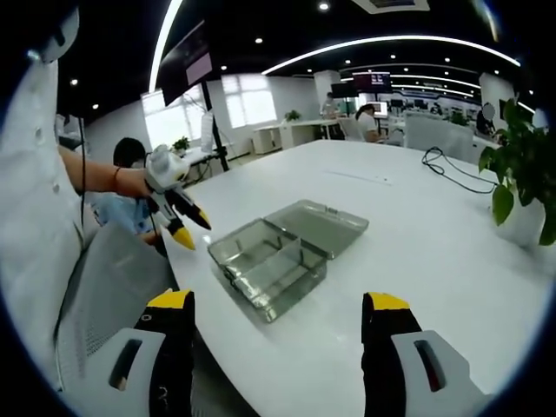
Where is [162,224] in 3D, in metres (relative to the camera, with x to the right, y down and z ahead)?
(-0.215, 0.022, 0.293)

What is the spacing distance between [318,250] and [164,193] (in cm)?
29.7

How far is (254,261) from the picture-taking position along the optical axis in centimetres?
30.8

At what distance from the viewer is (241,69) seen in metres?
4.258

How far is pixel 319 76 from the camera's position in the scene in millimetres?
4656

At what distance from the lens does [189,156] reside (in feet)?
3.421

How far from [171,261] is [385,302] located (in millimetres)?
392

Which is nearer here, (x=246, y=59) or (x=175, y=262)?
(x=175, y=262)

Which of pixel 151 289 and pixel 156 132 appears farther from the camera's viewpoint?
pixel 156 132

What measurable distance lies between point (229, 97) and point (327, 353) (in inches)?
221.13

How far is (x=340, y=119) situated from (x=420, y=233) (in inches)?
92.22

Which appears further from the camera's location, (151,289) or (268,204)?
(268,204)

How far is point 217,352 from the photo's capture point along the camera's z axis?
0.168 metres

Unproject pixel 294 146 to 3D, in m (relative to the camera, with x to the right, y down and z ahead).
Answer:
(0.356, -1.509, 3.994)

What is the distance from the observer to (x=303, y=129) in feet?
13.096

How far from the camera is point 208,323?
0.208m

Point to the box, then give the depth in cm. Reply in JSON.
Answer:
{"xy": [268, 261], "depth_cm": 23.9}

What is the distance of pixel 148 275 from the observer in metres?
0.254
